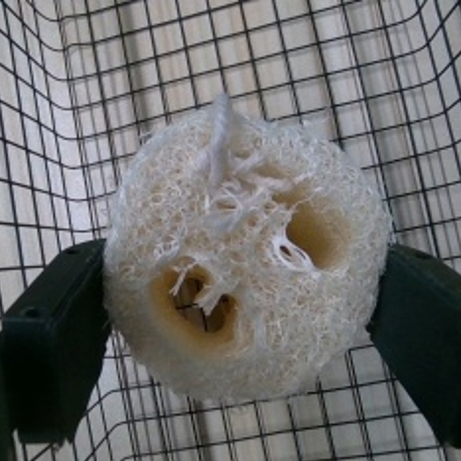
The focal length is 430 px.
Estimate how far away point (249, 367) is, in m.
0.084
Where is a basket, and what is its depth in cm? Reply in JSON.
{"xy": [34, 67], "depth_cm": 18.7}
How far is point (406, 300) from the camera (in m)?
0.081
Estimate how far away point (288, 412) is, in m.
0.165
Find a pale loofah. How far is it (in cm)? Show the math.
Location: (249, 231)
Edges: (187, 392), (296, 126)
Span in the image = √((296 - 187)² + (392 - 126)²) = 287 px
True span ≈ 5.8 cm
Distance = focal length × true span / span in the image = 430 × 5.8 / 287 = 8.7 cm
